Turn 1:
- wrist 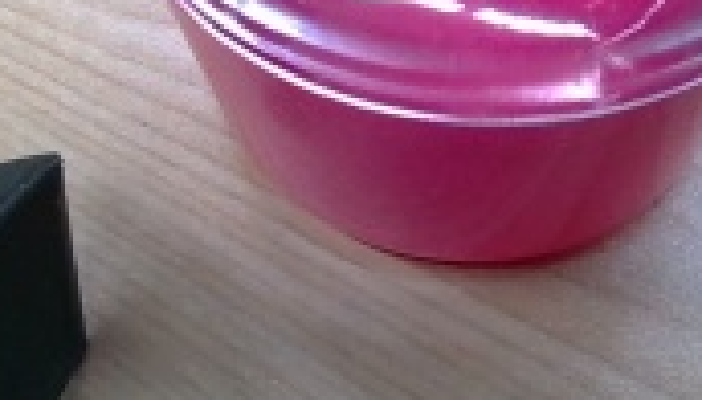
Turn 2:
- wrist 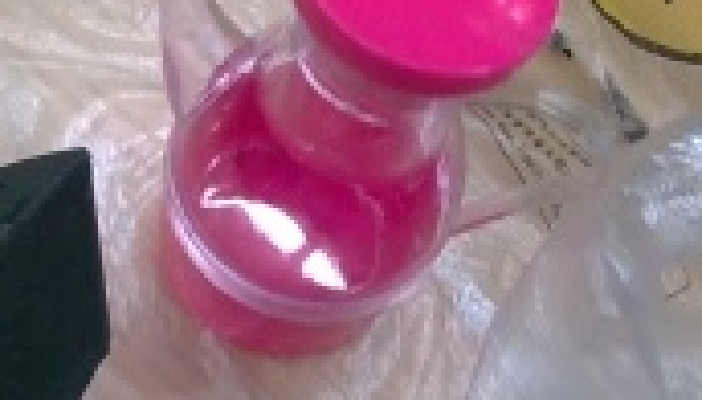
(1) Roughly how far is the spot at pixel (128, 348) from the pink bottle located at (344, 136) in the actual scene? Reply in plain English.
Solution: The distance separating the spot at pixel (128, 348) and the pink bottle located at (344, 136) is roughly 93 mm.
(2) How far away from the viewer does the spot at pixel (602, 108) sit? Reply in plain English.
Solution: From the lens, the spot at pixel (602, 108) is about 270 mm away.
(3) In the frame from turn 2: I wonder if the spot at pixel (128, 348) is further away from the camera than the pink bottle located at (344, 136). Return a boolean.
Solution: true
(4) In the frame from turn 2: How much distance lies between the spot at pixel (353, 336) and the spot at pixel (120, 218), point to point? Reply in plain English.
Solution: Taking depth into account, the spot at pixel (353, 336) and the spot at pixel (120, 218) are 64 mm apart.
